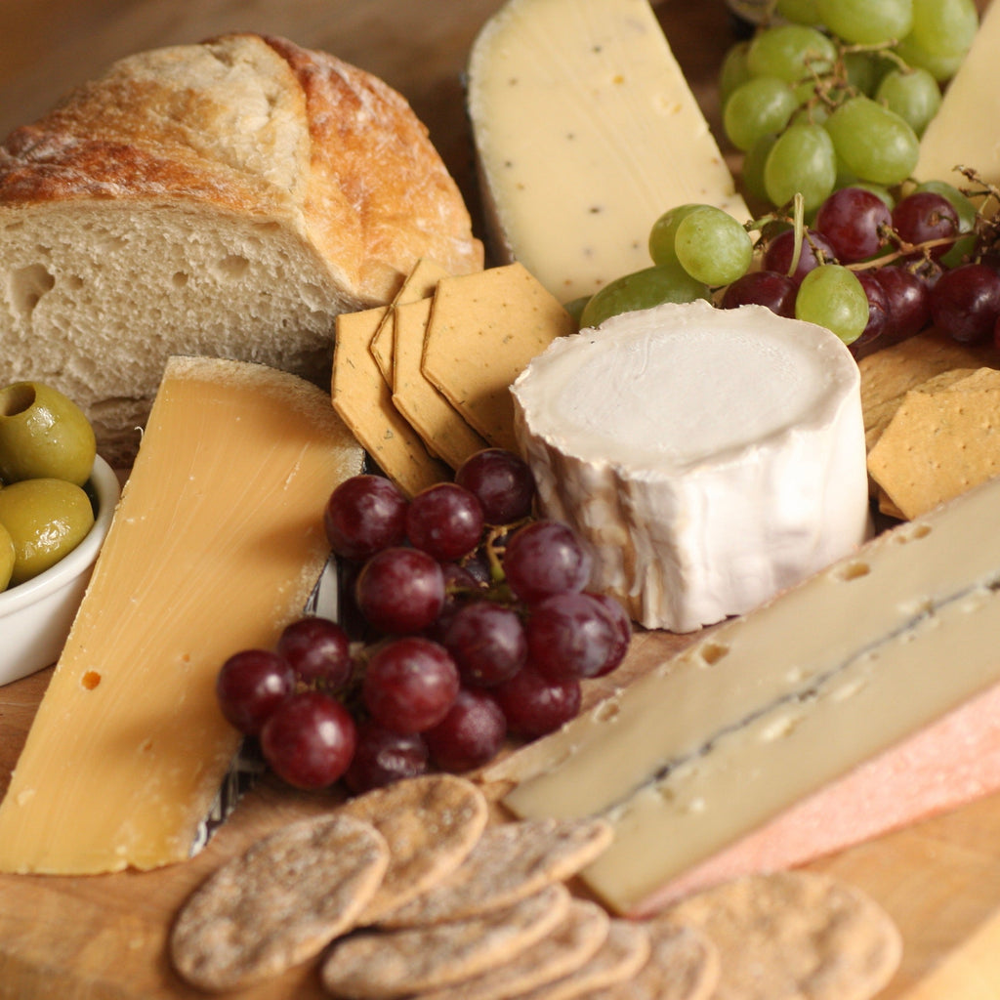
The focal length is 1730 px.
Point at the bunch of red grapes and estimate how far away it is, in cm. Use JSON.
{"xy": [429, 634], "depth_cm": 42.4}
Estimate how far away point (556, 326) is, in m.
0.516
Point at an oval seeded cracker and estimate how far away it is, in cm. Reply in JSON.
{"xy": [507, 869], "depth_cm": 36.2}
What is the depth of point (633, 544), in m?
0.439
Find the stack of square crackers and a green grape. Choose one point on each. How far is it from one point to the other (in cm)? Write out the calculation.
Stack of square crackers: at (441, 368), depth ≈ 48.7 cm
Green grape: at (642, 293), depth ≈ 51.4 cm
Difference in the image plane ≈ 6.4 cm
Depth difference = 51.4 − 48.7 = 2.7 cm
Straight-line distance = √(difference in the image plane² + depth difference²) = √(6.4² + 2.7²) = 6.9 cm
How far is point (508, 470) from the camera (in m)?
0.452
